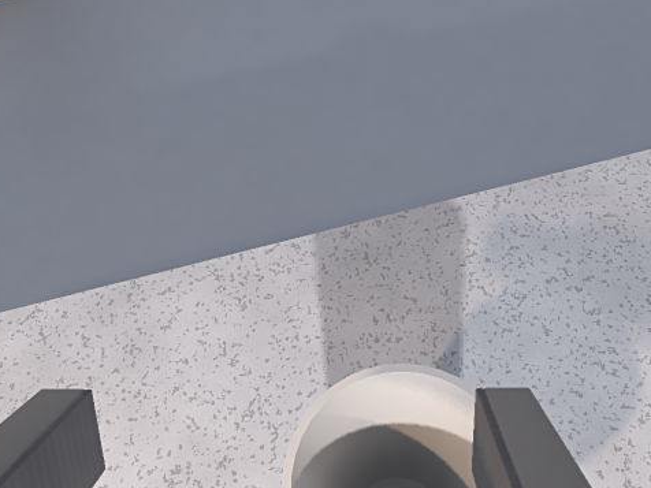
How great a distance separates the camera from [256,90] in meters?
1.834

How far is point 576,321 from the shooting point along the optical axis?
303 millimetres

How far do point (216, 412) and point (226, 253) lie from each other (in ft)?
3.823

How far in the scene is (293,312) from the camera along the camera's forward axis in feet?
1.063

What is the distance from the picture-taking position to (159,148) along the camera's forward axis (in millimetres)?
1703

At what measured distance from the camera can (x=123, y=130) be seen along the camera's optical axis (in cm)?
176.7

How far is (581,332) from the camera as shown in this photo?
0.981 ft

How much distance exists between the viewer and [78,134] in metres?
1.772

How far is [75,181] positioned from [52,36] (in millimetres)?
819

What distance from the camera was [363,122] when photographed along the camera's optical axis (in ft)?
5.574

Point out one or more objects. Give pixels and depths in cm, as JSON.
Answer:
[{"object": "cup", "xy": [389, 483], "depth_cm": 25.8}]

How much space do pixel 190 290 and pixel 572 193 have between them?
25.9 centimetres

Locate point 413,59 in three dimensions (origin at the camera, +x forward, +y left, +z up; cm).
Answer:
(186.9, -30.4, 63.4)

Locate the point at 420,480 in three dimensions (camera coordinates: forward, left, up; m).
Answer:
(0.253, -0.045, -0.113)
